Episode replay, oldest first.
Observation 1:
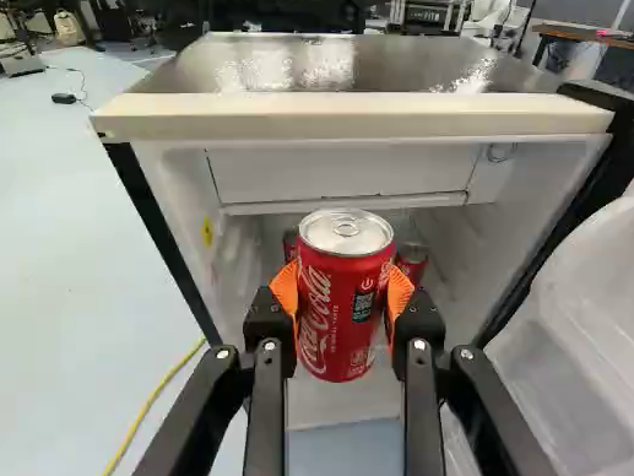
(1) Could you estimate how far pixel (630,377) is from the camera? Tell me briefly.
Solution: Maybe 233 millimetres.
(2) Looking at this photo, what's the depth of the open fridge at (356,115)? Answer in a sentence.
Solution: The open fridge at (356,115) sits about 226 millimetres away.
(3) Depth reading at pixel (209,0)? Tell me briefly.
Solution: Approximately 1607 millimetres.
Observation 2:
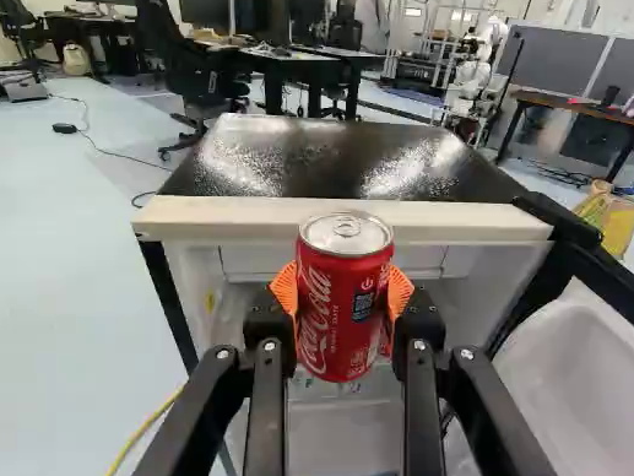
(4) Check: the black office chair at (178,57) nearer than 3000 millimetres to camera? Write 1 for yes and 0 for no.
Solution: 1
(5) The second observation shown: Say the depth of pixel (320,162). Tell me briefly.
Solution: Around 414 millimetres.
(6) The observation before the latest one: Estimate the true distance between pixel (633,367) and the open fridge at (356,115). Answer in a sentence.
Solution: My estimate is 331 millimetres.
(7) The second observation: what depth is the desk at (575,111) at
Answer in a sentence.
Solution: I'd estimate 2126 millimetres.
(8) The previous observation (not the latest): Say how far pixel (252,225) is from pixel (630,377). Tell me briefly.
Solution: 568 millimetres
